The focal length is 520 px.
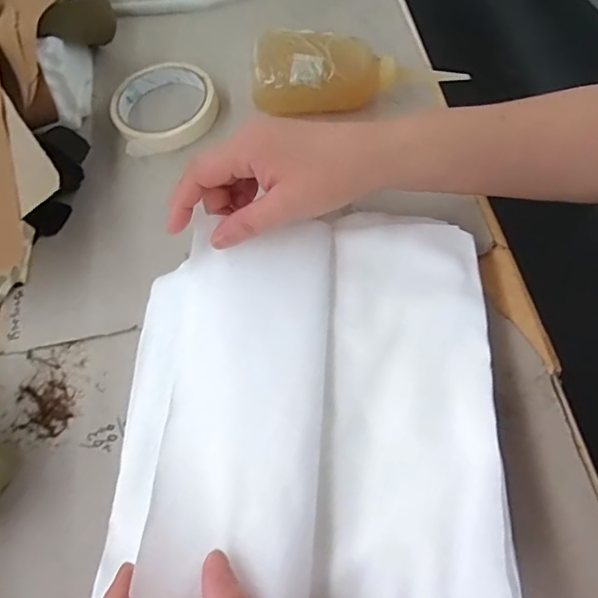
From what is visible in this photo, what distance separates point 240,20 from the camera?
0.52 metres

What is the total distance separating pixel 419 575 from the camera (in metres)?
0.26

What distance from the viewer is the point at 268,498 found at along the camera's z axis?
0.28 m

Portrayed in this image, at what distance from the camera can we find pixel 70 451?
356 millimetres

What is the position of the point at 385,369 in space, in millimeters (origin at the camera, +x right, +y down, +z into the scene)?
(51, 40, 304)

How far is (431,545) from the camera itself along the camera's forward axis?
259mm

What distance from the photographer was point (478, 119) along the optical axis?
0.31 metres

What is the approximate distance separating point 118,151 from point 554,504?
41.4cm

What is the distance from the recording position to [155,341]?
1.113ft

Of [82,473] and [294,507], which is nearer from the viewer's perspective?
[294,507]

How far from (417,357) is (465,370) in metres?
0.03

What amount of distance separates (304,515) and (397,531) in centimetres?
4.8

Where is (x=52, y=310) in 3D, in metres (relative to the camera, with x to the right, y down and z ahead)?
(-0.182, 0.007, 0.400)

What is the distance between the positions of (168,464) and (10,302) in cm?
20.4

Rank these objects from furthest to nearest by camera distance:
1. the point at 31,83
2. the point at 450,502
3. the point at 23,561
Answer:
the point at 31,83, the point at 23,561, the point at 450,502

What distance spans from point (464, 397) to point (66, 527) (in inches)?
9.89

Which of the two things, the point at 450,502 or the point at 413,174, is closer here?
the point at 450,502

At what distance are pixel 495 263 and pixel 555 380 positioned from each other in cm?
8.8

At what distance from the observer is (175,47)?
523mm

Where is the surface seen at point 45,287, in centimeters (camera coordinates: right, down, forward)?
(-19.2, -1.0, 41.1)

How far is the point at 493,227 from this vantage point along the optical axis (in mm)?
368

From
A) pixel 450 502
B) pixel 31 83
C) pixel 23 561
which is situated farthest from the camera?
pixel 31 83

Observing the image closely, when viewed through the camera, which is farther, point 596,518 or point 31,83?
point 31,83
